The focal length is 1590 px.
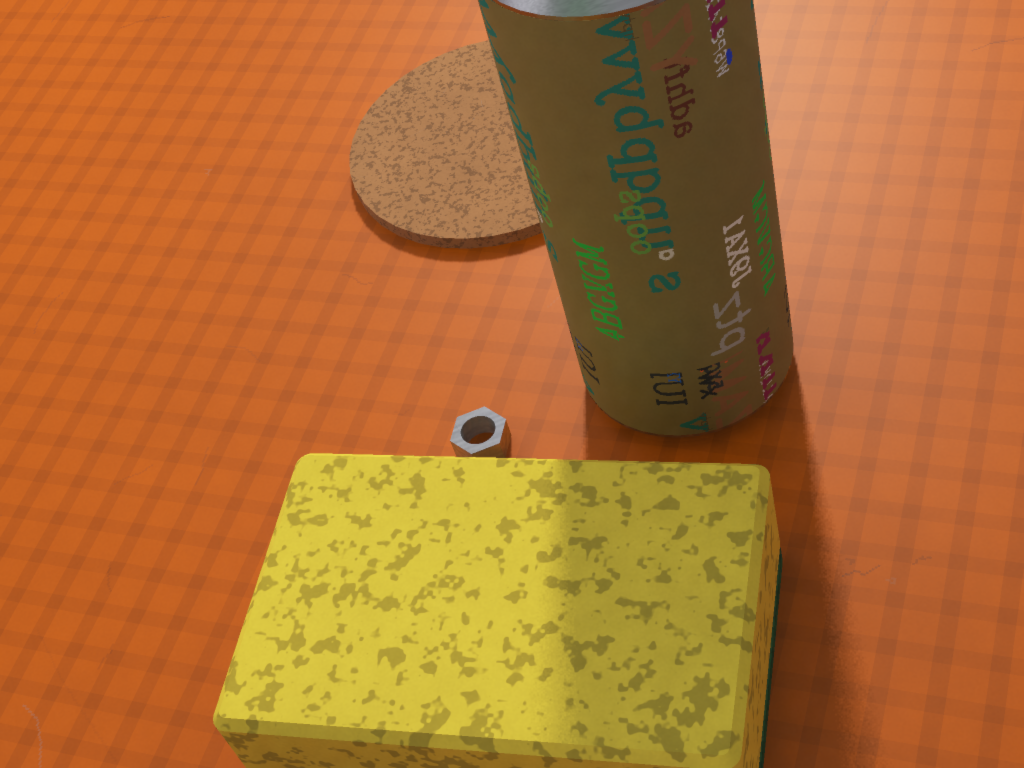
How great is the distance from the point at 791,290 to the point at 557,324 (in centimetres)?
6.1

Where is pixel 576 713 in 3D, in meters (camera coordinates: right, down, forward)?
(0.012, 0.063, 0.304)

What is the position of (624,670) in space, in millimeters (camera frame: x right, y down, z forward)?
(22, 56, 308)

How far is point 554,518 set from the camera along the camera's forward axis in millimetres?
334

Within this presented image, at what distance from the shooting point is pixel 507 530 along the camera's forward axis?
1.099 feet

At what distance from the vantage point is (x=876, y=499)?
36.3 cm

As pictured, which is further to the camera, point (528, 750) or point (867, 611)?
point (867, 611)

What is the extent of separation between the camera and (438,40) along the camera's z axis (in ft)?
1.663

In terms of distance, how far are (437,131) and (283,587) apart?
0.593ft

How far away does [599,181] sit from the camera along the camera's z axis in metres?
0.319

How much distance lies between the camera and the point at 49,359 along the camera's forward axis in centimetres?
45.1

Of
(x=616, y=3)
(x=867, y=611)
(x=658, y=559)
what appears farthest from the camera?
(x=867, y=611)

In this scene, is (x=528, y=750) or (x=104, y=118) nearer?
(x=528, y=750)

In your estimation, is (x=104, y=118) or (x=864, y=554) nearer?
(x=864, y=554)

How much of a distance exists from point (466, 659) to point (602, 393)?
0.089 m

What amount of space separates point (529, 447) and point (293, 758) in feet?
0.341

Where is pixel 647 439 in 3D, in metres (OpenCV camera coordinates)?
(0.033, 0.014, 0.387)

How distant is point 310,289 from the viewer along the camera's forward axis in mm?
446

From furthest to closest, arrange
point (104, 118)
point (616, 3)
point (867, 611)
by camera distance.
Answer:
1. point (104, 118)
2. point (867, 611)
3. point (616, 3)

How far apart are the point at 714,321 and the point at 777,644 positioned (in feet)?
0.236

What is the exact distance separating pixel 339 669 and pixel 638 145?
0.121m

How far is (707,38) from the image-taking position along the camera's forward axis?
29.7 cm

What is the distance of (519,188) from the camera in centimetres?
44.8
